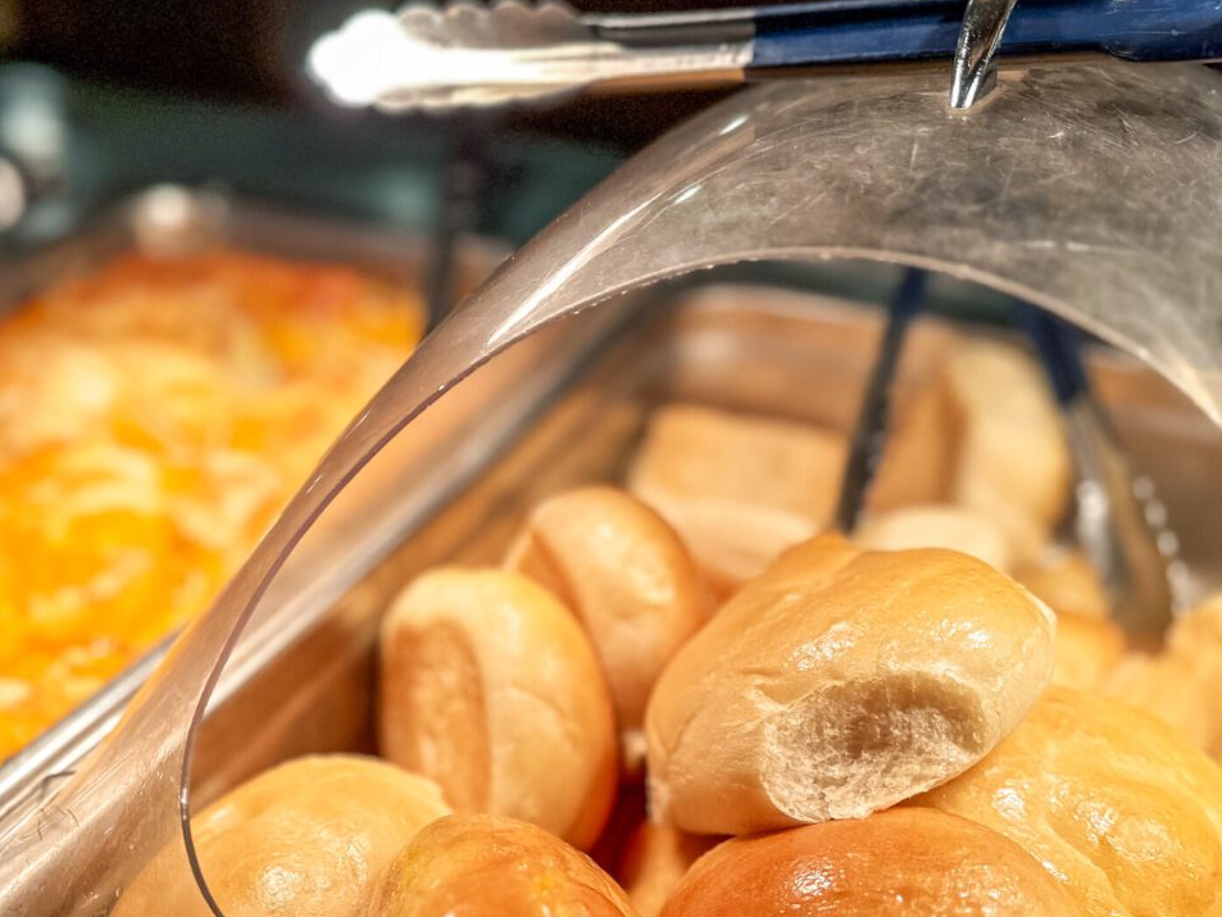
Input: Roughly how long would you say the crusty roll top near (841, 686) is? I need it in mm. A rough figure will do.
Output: 77mm
